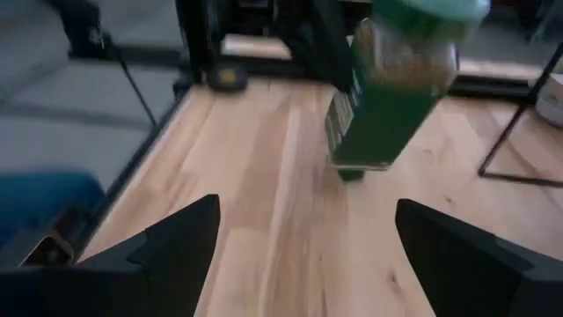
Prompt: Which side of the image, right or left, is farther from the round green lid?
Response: left

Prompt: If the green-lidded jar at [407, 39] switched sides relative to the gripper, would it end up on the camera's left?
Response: yes

